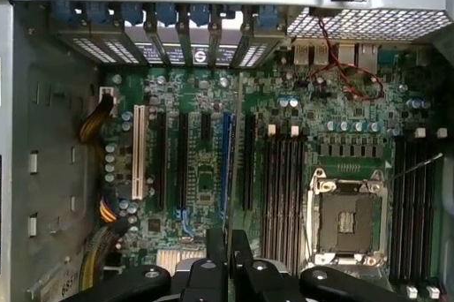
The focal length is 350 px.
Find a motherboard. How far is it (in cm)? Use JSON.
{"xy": [292, 150], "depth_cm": 32.5}
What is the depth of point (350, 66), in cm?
30.8
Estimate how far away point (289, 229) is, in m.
0.328
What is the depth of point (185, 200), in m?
0.328
